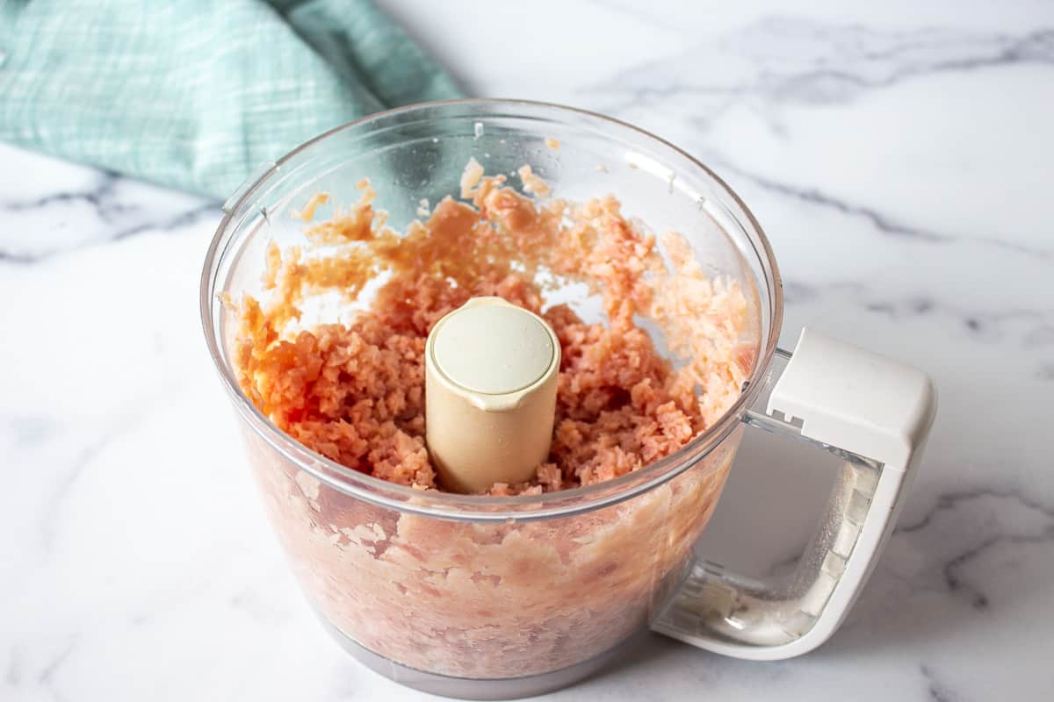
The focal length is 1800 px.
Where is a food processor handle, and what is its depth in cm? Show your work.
Pixel: (854, 516)
Edges: (739, 655), (885, 358)
Size in the image = √((885 − 739)² + (655 − 358)²) = 331 px
Physical size ≈ 10.7 cm
Distance from the camera = focal length × physical size / size in the image = 1800 × 10.7 / 331 = 58.2 cm
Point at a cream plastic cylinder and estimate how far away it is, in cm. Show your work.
Pixel: (490, 394)
Edges: (480, 490), (499, 299)
Size in the image = √((499 − 480)² + (490 − 299)²) = 192 px
Physical size ≈ 6.6 cm
Distance from the camera = focal length × physical size / size in the image = 1800 × 6.6 / 192 = 61.9 cm
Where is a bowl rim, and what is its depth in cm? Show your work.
Pixel: (486, 502)
Edges: (207, 342), (760, 380)
Size in the image = √((760 − 207)² + (380 − 342)²) = 554 px
Physical size ≈ 17.3 cm
Distance from the camera = focal length × physical size / size in the image = 1800 × 17.3 / 554 = 56.2 cm
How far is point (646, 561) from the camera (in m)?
0.604
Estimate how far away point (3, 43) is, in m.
0.850
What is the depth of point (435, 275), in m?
0.718
